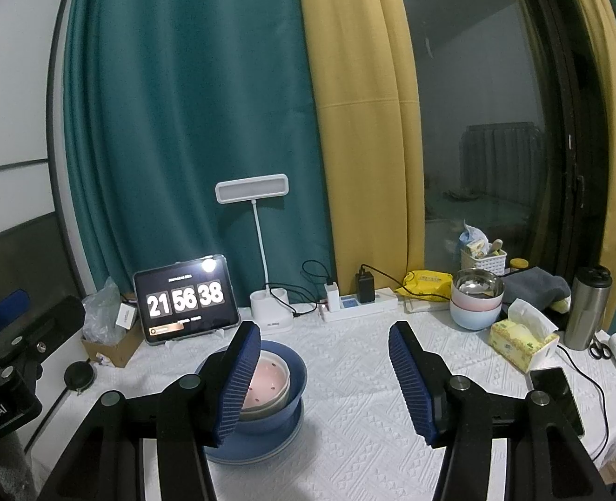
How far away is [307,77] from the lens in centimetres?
56.8

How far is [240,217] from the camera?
0.655m

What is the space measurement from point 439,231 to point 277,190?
609mm

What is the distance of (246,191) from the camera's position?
0.578 m

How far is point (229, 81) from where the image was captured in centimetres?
54.6

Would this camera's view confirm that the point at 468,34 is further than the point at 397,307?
Yes

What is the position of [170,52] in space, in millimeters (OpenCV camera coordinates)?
(-344, -480, 518)

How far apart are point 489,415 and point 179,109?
739 mm

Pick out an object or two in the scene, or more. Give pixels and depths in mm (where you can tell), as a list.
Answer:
- white desk lamp (258,244): 668 mm
- tabletop (355,393): 433 mm
- phone (556,398)
- tissue box (520,340): 376 mm
- power strip (358,307): 658 mm
- steel tumbler (587,307)

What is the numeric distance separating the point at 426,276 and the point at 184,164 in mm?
646

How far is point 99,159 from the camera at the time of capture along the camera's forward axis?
58.8 centimetres

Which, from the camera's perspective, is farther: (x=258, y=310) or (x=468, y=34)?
(x=468, y=34)

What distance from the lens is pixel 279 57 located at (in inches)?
21.49

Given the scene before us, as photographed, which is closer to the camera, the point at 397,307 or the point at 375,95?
the point at 375,95

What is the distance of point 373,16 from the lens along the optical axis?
0.440m

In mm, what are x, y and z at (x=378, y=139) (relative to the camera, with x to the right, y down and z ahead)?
(146, -234, 561)

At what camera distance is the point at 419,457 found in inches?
11.32

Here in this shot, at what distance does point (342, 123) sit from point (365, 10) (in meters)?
0.270
